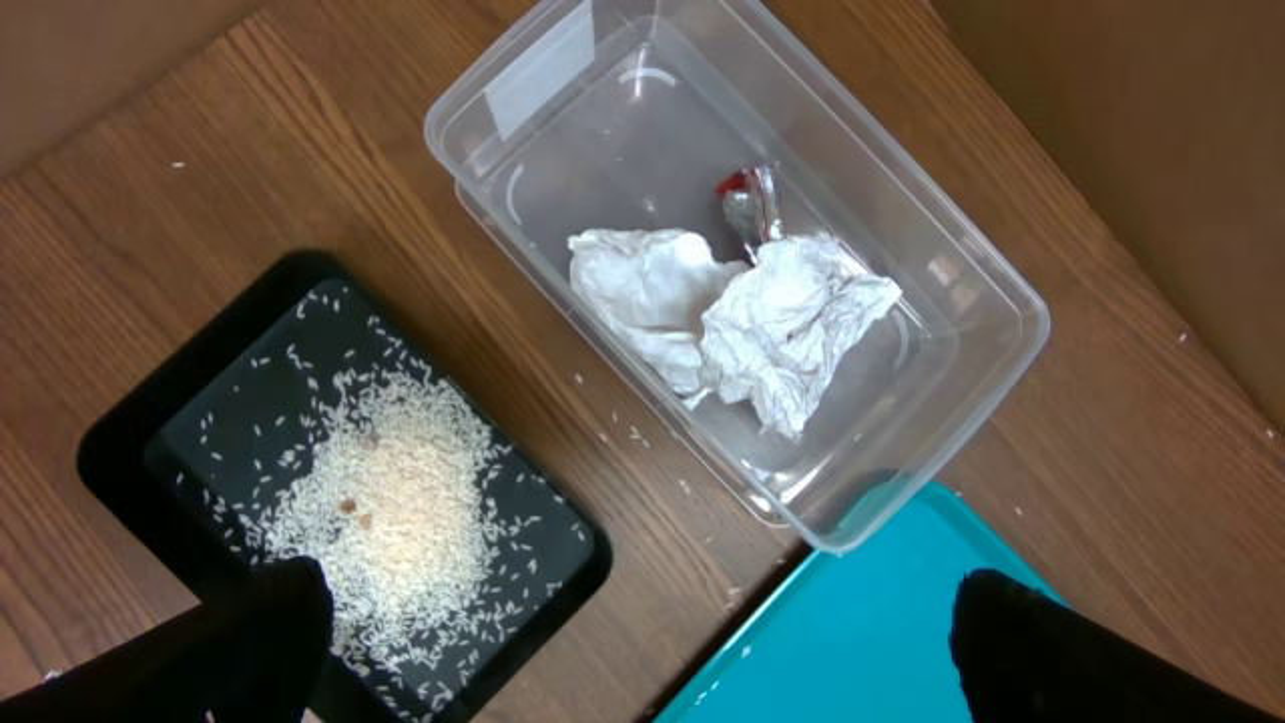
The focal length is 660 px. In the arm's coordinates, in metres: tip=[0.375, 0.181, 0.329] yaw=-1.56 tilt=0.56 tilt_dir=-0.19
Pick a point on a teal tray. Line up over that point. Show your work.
Teal tray: at (836, 655)
Going straight down, the gripper lands at: (581, 459)
Gap right in the picture ≈ 0.170 m
Gap up in the picture ≈ -0.129 m
Picture right, in the arm's axes = (cos(yaw), sin(yaw)) = (cos(-1.56), sin(-1.56)) = (0.011, -1.000)
Picture up, in the arm's axes = (-sin(yaw), cos(yaw)) = (1.000, 0.011)
Move = gap right × picture right + gap up × picture up = 0.170 × (0.011, -1.000) + (-0.129) × (1.000, 0.011) = (-0.127, -0.171) m
Target = tip + move = (0.375, 0.181) + (-0.127, -0.171) = (0.248, 0.010) m
Length of the move = √((-0.127)² + (-0.171)²) = 0.213 m
Lined up already (within 0.02 m)? 0.213 ≥ 0.02, so no
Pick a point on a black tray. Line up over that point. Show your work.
Black tray: at (211, 402)
Going straight down, the gripper lands at: (581, 459)
Gap right in the picture ≈ -0.231 m
Gap up in the picture ≈ 0.035 m
Picture right, in the arm's axes = (cos(yaw), sin(yaw)) = (cos(-1.56), sin(-1.56)) = (0.011, -1.000)
Picture up, in the arm's axes = (-sin(yaw), cos(yaw)) = (1.000, 0.011)
Move = gap right × picture right + gap up × picture up = -0.231 × (0.011, -1.000) + 0.035 × (1.000, 0.011) = (0.032, 0.231) m
Target = tip + move = (0.375, 0.181) + (0.032, 0.231) = (0.407, 0.412) m
Length of the move = √(0.032² + 0.231²) = 0.233 m
Lined up already (within 0.02 m)? 0.233 ≥ 0.02, so no
